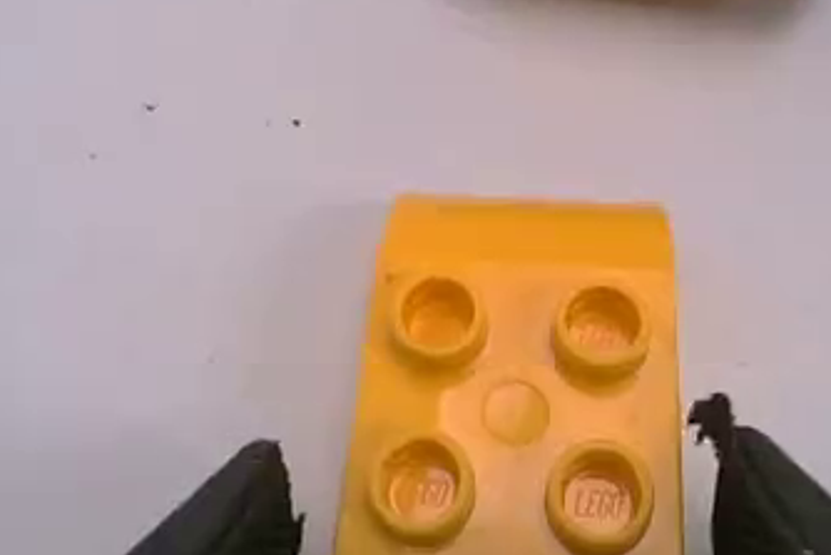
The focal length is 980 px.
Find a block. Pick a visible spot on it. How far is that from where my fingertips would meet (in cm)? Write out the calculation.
Where the fingertips would meet: at (501, 486), depth ≈ 9.5 cm
Block: at (518, 414), depth ≈ 8.7 cm
Ahead = object depth - fingertip depth = 8.7 - 9.5 = -0.8 cm
Right of the fingertips ≈ 0.1 cm
Down from the fingertips ≈ -0.9 cm
Straight-line distance = sqrt(ahead^2 + right^2 + down^2) = sqrt((-0.8)^2 + 0.1^2 + (-0.9)^2) = 1.2 cm
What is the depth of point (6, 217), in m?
0.131
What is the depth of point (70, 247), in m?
0.128
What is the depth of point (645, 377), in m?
0.088
